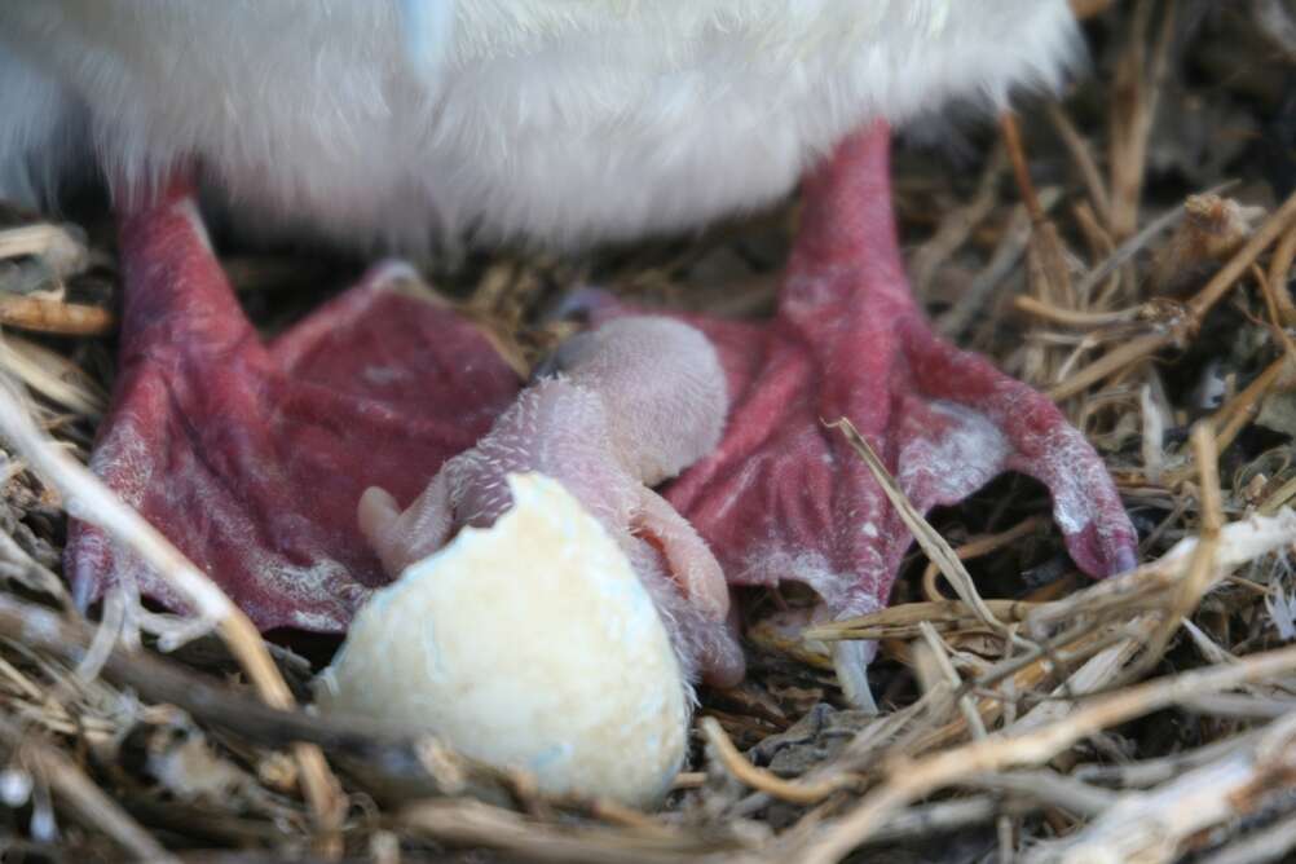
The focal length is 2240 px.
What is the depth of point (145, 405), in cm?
36.1
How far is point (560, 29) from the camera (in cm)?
32.2
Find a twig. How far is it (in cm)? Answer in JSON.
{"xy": [766, 776], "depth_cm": 28.5}
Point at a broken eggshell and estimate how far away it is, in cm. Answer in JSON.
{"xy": [525, 656], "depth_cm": 28.6}
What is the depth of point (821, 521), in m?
0.358
